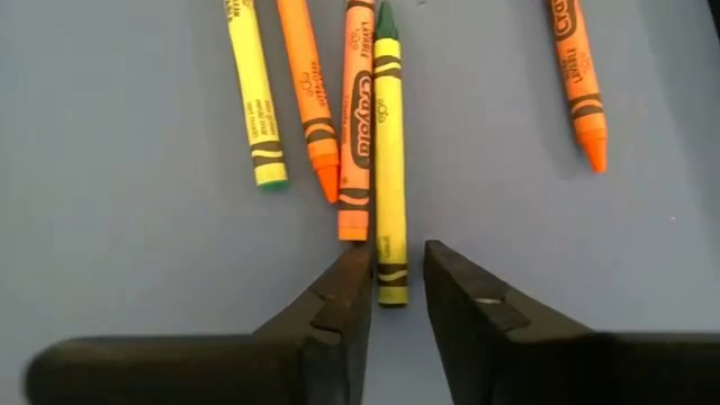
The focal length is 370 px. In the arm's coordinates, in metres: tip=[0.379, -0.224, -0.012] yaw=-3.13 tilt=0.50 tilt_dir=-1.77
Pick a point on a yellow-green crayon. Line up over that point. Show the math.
Yellow-green crayon: pixel (387, 158)
Going straight down, the gripper lands at: (393, 262)
Gap right in the picture ≈ -0.005 m
Gap up in the picture ≈ 0.027 m
Picture right, in the arm's axes = (cos(yaw), sin(yaw)) = (cos(-3.13), sin(-3.13)) = (-1.000, -0.012)
Picture up, in the arm's axes = (-sin(yaw), cos(yaw)) = (0.012, -1.000)
Move = gap right · picture right + gap up · picture up = -0.005 · (-1.000, -0.012) + 0.027 · (0.012, -1.000) = (0.005, -0.027) m
Target = tip + move = (0.379, -0.224) + (0.005, -0.027) = (0.384, -0.251) m
Length of the move = √(0.005² + (-0.027)²) = 0.027 m
Lined up to begin with (within 0.02 m)? 0.027 ≥ 0.02, so no
